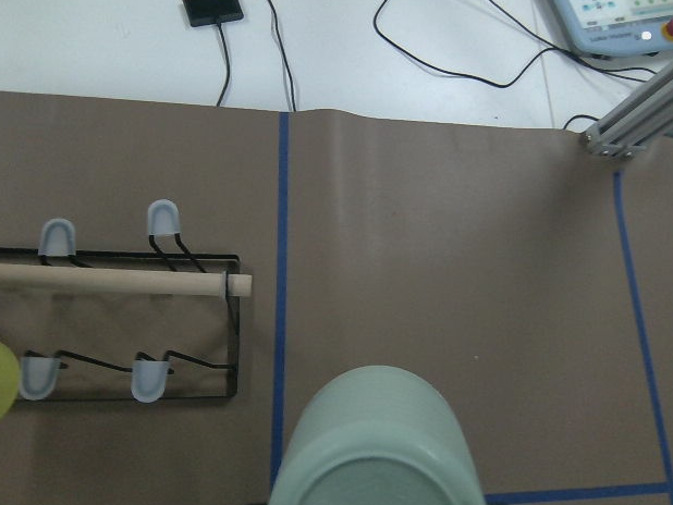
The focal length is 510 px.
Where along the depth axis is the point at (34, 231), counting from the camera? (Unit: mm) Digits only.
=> 474
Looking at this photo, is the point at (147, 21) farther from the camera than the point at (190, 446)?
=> yes
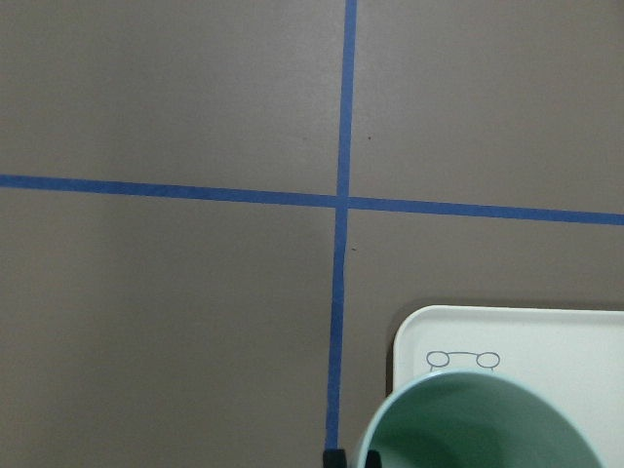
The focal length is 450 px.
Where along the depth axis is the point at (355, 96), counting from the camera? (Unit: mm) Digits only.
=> 386
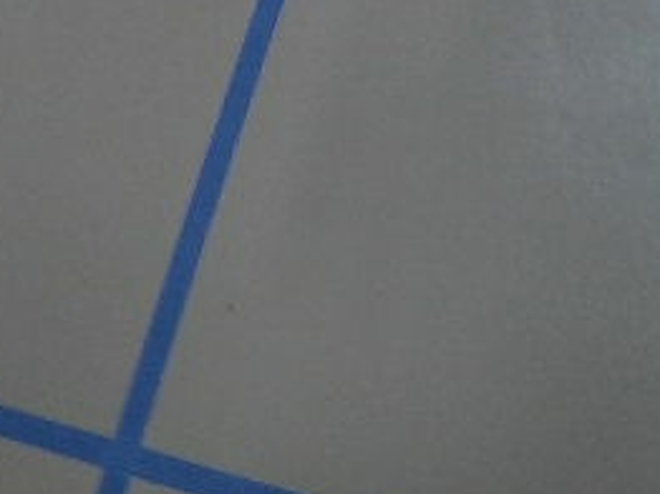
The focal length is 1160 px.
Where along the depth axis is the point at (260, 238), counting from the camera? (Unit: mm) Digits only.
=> 433
